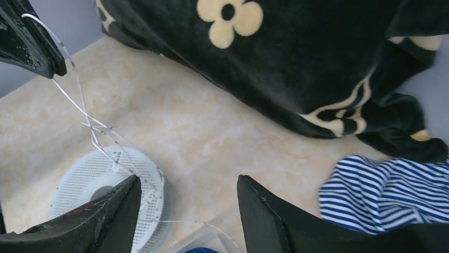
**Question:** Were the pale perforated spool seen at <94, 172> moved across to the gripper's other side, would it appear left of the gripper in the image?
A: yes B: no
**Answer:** B

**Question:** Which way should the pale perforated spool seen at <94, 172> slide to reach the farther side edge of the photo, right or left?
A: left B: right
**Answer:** B

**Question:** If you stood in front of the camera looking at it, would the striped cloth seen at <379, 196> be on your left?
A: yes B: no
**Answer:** A

